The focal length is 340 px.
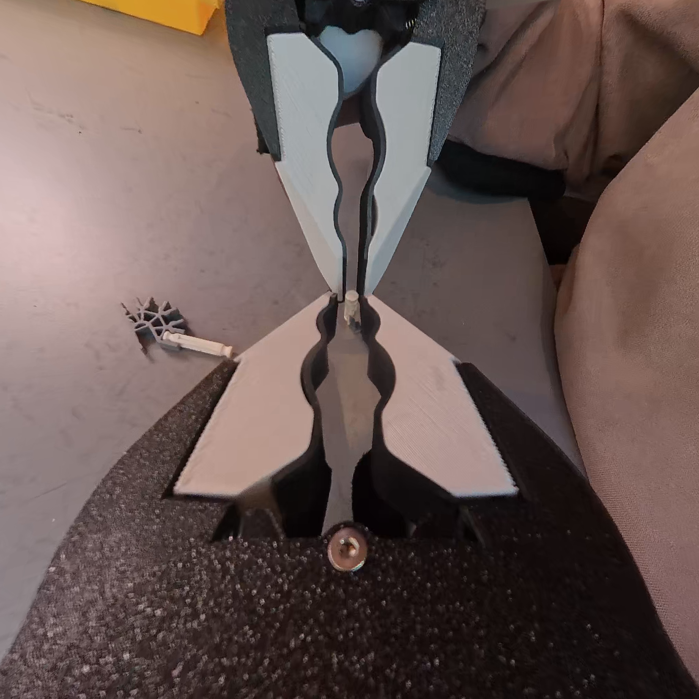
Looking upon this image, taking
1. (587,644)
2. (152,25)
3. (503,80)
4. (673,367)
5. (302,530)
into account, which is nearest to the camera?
(587,644)

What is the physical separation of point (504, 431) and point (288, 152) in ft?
0.407

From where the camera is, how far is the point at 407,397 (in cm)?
8.6

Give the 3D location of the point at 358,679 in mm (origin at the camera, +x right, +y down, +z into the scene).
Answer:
(1, 39, 42)

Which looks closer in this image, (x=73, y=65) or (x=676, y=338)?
(x=676, y=338)

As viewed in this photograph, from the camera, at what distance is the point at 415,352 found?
3.99 inches

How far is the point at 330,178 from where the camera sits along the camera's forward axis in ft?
0.444

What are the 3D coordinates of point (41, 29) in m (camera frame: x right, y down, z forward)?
(-0.231, -0.241, 0.249)

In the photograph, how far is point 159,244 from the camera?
19.7cm

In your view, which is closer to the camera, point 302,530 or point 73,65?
point 302,530

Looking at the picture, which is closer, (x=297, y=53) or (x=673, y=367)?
(x=297, y=53)

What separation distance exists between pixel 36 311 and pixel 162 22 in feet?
0.935

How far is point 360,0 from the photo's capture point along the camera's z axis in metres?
0.113

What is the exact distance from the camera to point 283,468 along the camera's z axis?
69 mm

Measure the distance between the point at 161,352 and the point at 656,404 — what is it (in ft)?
0.836

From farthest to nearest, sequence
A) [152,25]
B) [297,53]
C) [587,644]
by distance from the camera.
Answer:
[152,25] > [297,53] > [587,644]

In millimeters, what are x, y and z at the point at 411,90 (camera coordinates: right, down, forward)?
(24, -101, 127)

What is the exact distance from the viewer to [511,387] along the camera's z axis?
209 millimetres

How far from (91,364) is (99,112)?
0.618 feet

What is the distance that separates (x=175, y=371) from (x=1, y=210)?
134mm

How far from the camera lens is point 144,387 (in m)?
0.164

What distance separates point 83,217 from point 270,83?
143mm

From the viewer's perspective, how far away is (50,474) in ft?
0.468
